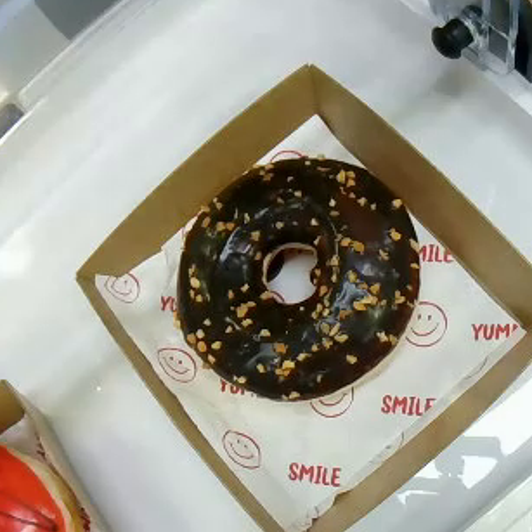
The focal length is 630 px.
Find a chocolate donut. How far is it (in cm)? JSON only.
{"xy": [272, 347], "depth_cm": 21.2}
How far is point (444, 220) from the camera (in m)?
0.233
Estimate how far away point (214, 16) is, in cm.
27.6
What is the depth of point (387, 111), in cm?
25.2
